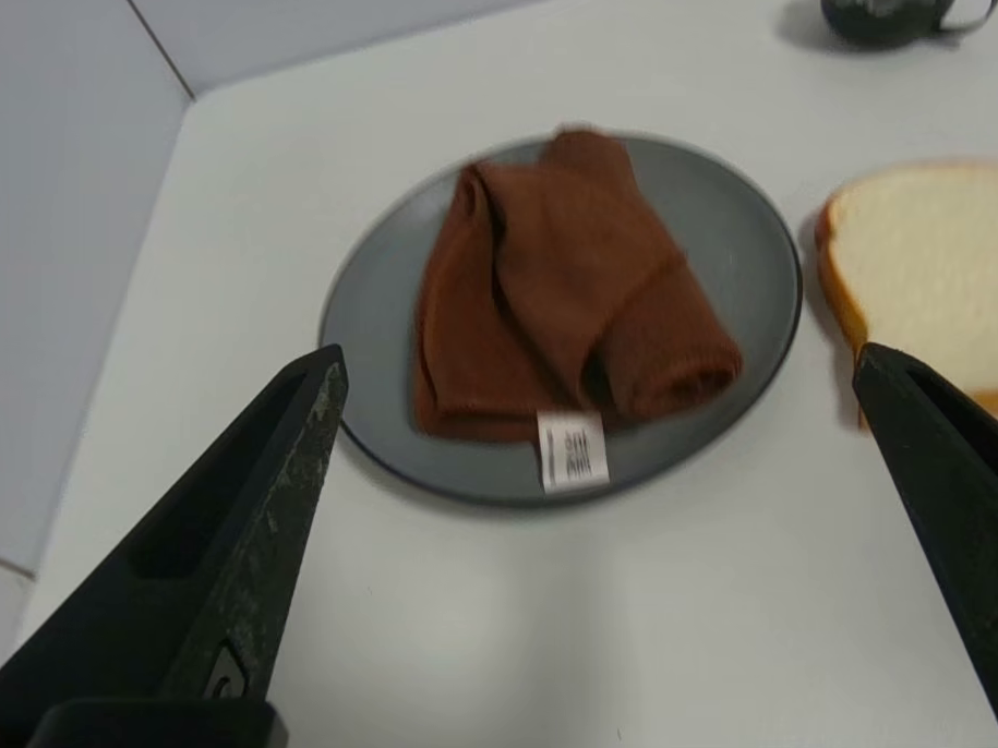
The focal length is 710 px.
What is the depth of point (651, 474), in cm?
26.5
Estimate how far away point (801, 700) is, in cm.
23.3
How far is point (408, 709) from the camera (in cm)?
25.7
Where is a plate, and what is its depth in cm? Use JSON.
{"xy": [718, 215], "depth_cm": 34.5}
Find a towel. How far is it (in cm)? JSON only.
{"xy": [568, 324], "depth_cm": 28.5}
